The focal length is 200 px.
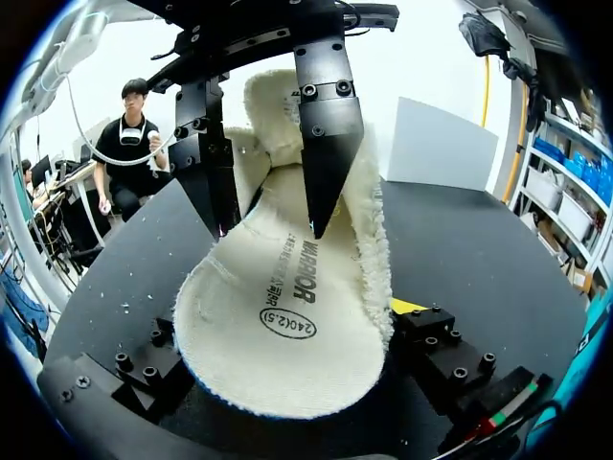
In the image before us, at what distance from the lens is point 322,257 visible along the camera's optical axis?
96mm

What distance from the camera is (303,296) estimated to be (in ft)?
0.251

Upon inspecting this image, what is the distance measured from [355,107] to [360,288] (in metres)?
0.074

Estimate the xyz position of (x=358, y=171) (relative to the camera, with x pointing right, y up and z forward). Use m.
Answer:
(0.025, 0.026, 0.091)

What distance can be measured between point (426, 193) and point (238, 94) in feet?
4.597

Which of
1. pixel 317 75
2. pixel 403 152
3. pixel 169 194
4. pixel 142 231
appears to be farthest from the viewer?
pixel 403 152

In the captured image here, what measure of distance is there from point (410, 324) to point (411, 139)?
0.960 feet

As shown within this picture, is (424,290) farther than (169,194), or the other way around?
(169,194)

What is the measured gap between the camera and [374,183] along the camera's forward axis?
3.57 inches

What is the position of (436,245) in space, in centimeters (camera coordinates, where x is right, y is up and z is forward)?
(13.0, -1.9, 17.1)

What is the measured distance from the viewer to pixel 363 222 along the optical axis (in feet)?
0.291

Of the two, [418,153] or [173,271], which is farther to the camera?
[418,153]

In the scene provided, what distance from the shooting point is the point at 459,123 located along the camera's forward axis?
0.794ft

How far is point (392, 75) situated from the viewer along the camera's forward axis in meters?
1.004

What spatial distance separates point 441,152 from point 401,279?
0.891 ft

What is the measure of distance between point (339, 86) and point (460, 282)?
0.553 ft

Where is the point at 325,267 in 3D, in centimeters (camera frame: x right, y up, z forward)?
(0.9, -1.9, 9.0)

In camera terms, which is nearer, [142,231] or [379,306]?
[379,306]

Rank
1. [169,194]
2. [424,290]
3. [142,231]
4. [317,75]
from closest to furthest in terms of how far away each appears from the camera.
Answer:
[317,75] < [424,290] < [142,231] < [169,194]

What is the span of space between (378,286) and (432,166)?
316mm

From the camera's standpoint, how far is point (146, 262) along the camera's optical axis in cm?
13.8

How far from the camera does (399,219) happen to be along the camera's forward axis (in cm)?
20.7

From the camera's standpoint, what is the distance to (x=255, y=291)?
0.241ft
